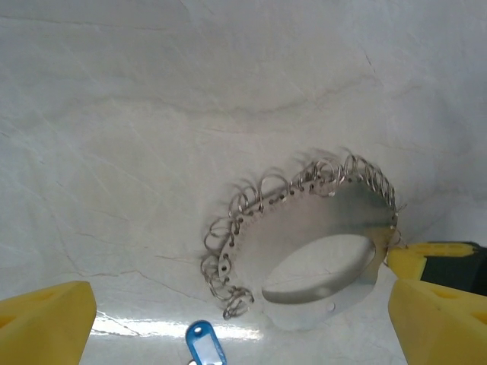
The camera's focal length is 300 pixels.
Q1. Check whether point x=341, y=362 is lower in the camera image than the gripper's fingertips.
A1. yes

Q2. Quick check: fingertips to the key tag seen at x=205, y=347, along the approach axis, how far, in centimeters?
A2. 8.1 cm

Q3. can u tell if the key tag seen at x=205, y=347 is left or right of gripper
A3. left

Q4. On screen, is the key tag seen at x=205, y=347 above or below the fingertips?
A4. below

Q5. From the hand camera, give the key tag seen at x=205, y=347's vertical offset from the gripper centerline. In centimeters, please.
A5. down: 14.0 cm

